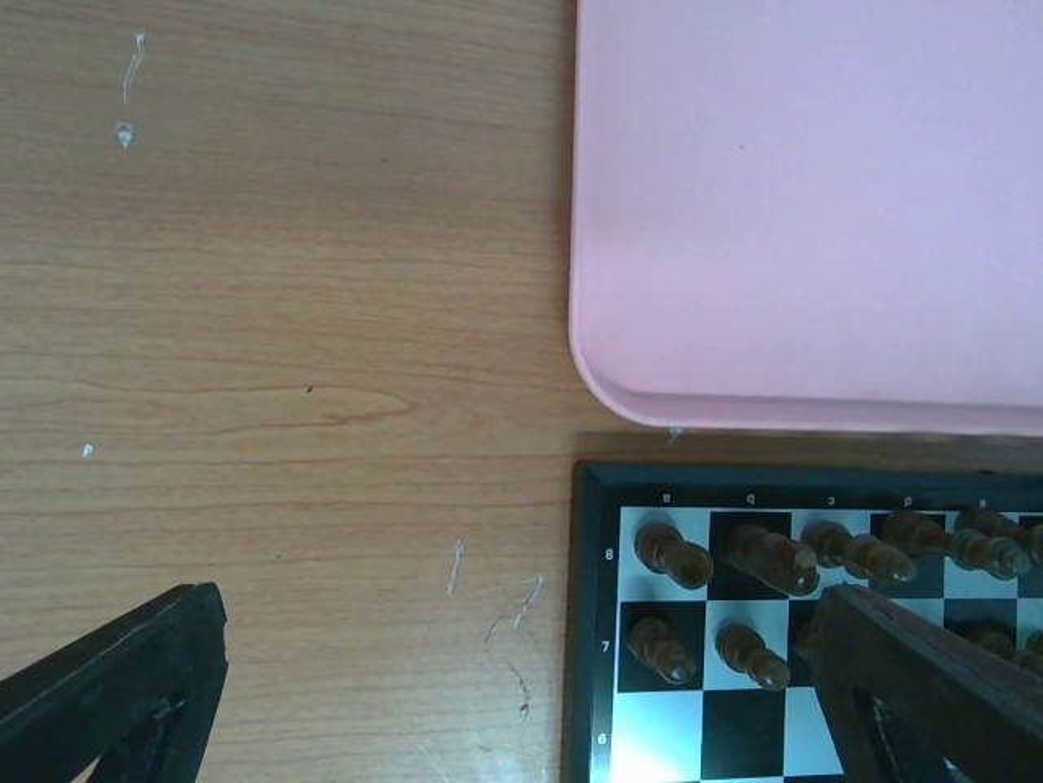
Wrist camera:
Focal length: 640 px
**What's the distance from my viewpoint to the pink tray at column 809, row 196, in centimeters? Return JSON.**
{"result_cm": 24.7}

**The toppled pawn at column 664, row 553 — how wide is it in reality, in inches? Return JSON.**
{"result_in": 0.5}

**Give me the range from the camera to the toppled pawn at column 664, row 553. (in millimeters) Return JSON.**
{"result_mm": 201}

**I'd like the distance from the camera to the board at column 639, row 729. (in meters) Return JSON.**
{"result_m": 0.219}

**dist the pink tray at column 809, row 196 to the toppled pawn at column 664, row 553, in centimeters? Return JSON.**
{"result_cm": 15.2}

